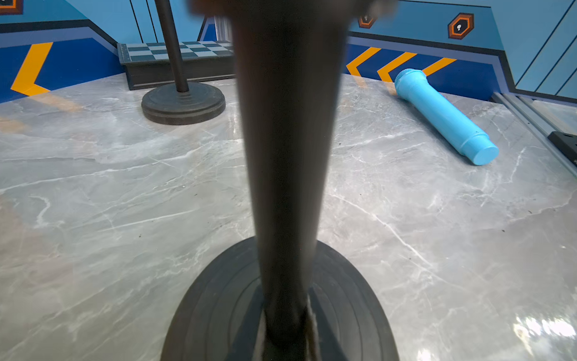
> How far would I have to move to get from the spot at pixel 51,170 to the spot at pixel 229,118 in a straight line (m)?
approx 0.187 m
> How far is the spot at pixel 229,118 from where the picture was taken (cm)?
29.7 cm.
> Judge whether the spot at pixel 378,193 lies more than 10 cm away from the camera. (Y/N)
Y
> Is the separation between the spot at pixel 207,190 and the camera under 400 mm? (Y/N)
Y
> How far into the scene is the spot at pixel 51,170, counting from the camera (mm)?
The camera is 194 mm from the spot at pixel 51,170.
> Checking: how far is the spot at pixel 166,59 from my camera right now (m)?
It's roughly 0.358 m from the lens.
